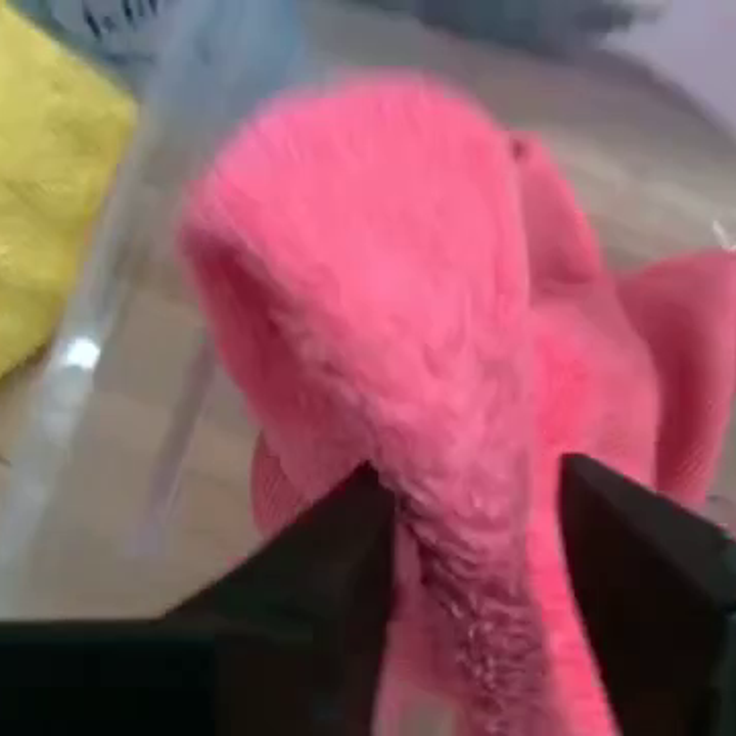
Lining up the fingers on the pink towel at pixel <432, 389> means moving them one centimetre left and two centimetres up.
